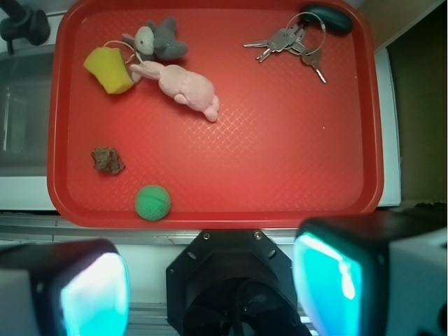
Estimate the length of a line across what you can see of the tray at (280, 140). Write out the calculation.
Actual size ~ 40.1 cm
Edges: (50, 114), (379, 114)
Size in the image = 379 - 50 = 329 px
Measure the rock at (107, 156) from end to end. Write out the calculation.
Actual size ~ 3.1 cm
Edges: (105, 147), (111, 174)
Size in the image = sqrt((111 - 105)**2 + (174 - 147)**2) = 28 px
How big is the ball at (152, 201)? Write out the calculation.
Actual size ~ 3.9 cm
Edges: (152, 185), (152, 220)
Size in the image = 220 - 185 = 35 px
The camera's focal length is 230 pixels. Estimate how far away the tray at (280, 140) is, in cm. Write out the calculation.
Depth = focal length * actual size / size in the image = 230 * 40.1 / 329 = 28.0 cm
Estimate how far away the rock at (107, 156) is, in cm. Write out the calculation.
Depth = focal length * actual size / size in the image = 230 * 3.1 / 28 = 25.5 cm
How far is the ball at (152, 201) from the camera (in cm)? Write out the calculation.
Depth = focal length * actual size / size in the image = 230 * 3.9 / 35 = 25.6 cm
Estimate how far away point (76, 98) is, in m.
0.280
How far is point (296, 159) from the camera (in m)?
0.278
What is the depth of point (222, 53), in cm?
28.5
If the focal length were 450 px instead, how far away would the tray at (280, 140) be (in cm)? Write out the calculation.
Depth = focal length * actual size / size in the image = 450 * 40.1 / 329 = 54.8 cm
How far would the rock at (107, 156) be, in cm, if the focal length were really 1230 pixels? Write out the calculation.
Depth = focal length * actual size / size in the image = 1230 * 3.1 / 28 = 136.2 cm
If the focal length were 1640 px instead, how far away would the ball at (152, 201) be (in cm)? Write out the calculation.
Depth = focal length * actual size / size in the image = 1640 * 3.9 / 35 = 182.7 cm
